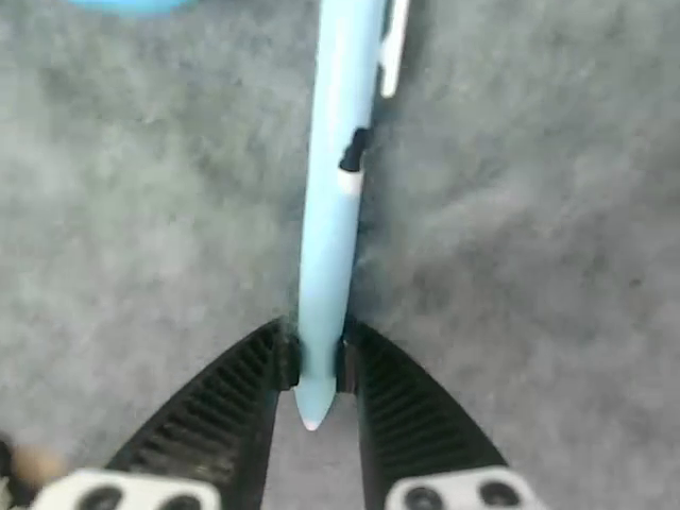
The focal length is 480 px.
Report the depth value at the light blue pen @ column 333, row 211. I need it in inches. The light blue pen @ column 333, row 211 has a depth from the camera of 3.7in.
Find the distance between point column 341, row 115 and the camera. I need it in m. The depth of point column 341, row 115 is 0.084m.
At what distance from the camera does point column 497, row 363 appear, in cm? Seen from the camera, point column 497, row 363 lies at a depth of 11.8cm.
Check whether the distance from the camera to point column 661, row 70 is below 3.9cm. no
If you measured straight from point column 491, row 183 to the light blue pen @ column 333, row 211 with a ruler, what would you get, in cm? The estimated distance from the light blue pen @ column 333, row 211 to point column 491, row 183 is 3.3cm.
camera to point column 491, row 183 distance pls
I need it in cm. Seen from the camera, point column 491, row 183 lies at a depth of 9.7cm.
